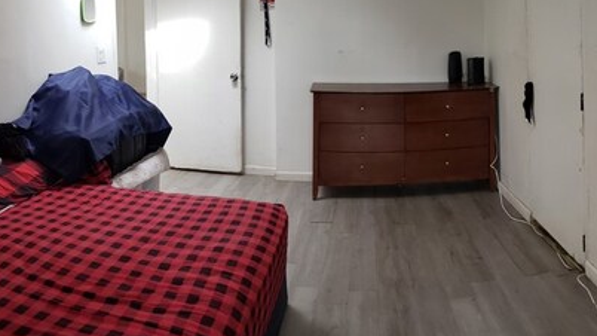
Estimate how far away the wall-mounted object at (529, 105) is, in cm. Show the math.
Endpoints: (528, 80), (528, 122)
Physical span ≈ 29.2 cm
Apparent span = 122 - 80 = 42 px
Focal length ≈ 500 px
Distance from the camera = focal length * physical span / apparent span = 500 * 29.2 / 42 = 347.6 cm
